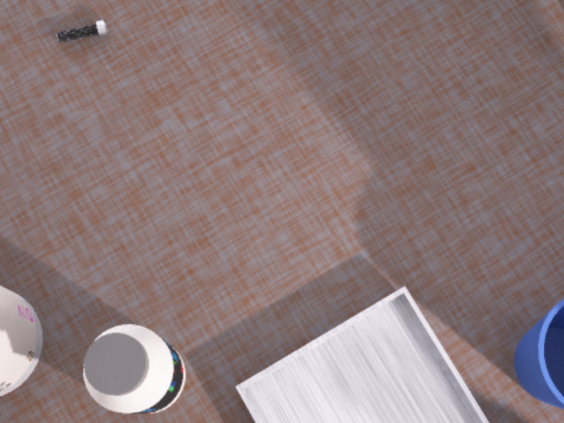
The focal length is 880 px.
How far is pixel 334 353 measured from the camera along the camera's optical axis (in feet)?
1.828

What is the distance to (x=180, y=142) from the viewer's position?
590 millimetres

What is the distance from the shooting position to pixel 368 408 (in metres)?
0.550

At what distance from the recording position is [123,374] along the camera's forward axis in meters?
0.430

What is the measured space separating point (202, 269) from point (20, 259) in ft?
0.383

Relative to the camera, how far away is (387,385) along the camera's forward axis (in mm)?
553

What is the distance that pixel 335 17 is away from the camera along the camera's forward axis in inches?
24.14

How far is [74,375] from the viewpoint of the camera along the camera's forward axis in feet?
1.818

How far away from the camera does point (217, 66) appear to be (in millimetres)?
603

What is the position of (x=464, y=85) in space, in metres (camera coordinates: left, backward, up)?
(-0.126, -0.603, 0.087)

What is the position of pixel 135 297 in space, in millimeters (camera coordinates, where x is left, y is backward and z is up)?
(93, -566, -55)
